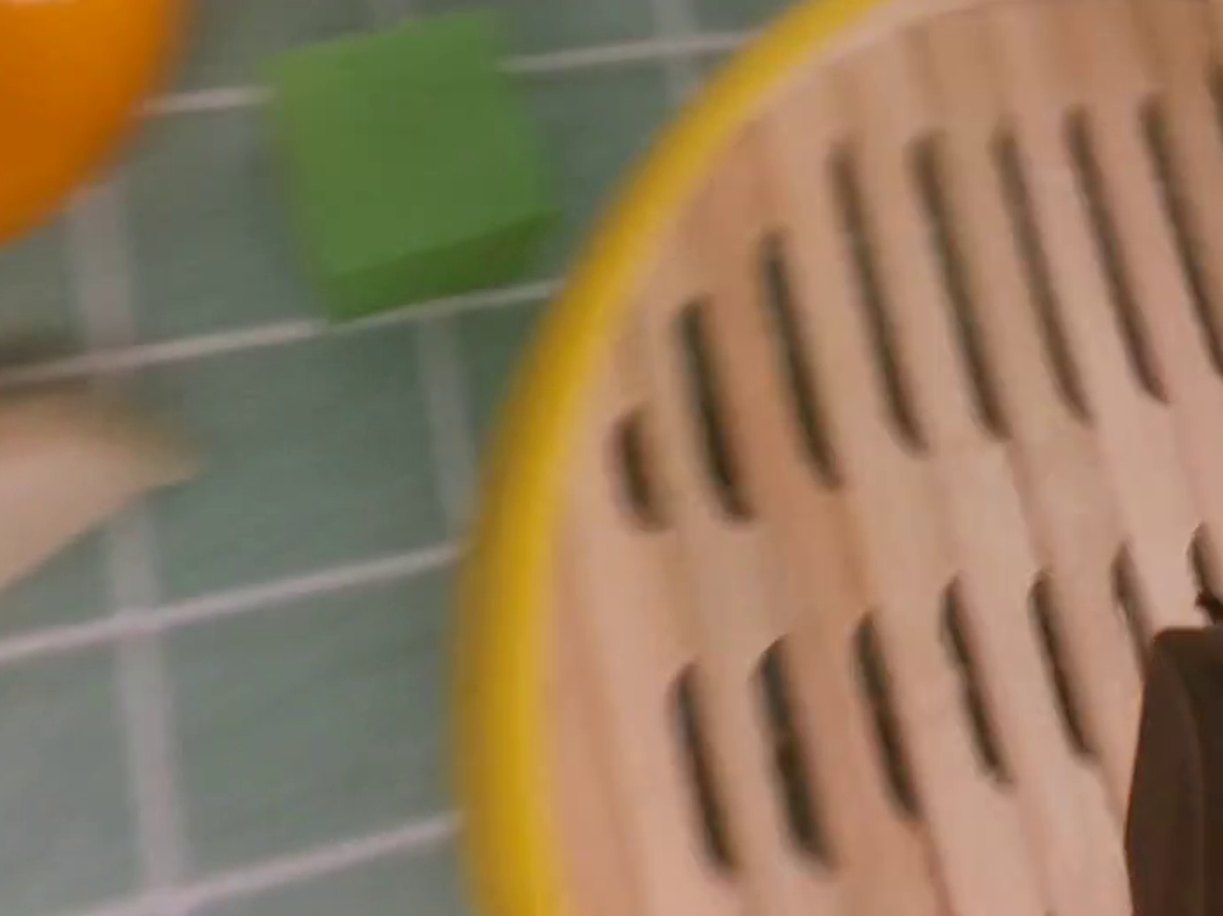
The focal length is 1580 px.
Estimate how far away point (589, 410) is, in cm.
20.5
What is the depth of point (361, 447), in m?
0.255
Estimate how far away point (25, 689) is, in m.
0.235
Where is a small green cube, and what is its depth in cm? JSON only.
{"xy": [410, 158], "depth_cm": 23.4}
